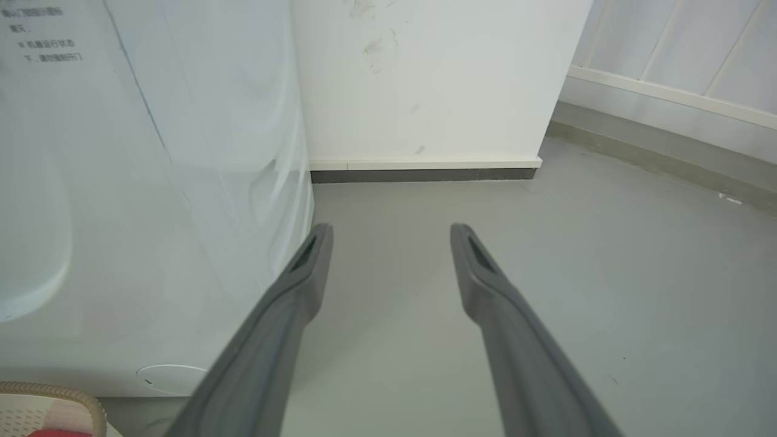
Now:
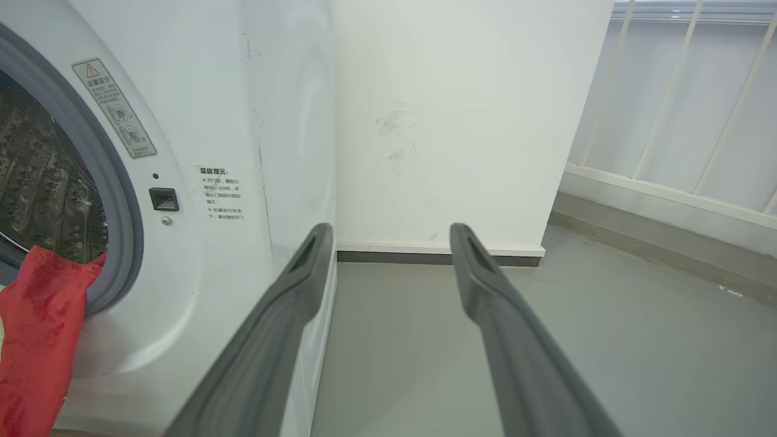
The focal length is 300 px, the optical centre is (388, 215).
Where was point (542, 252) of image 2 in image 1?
[539, 163]
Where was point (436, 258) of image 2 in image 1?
[424, 174]
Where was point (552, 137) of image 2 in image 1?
[560, 18]
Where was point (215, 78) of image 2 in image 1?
out of view
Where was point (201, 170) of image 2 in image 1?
out of view
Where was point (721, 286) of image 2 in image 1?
[722, 194]
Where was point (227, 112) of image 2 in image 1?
out of view
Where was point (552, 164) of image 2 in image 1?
[558, 55]
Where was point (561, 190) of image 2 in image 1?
[561, 99]
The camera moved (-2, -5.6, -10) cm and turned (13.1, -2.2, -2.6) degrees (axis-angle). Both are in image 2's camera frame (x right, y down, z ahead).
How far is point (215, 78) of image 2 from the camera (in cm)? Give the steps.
Match in image 1: out of view, so can't triangulate
Depth ≈ 21.6 cm
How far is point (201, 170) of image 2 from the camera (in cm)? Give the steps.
Match in image 1: out of view, so can't triangulate
Depth ≈ 24.7 cm
